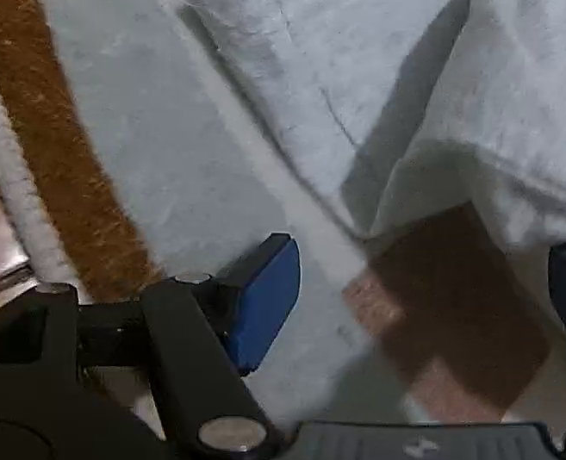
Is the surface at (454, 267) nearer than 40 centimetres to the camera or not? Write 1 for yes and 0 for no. 1
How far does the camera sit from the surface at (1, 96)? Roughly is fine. 14 centimetres
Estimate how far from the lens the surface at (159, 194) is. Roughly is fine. 16 centimetres
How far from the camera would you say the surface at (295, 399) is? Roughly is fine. 16 centimetres
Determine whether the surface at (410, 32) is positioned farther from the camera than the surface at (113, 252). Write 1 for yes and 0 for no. 1
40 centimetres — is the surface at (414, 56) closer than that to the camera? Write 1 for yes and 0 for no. 1
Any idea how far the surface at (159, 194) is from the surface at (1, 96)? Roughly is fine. 5 centimetres
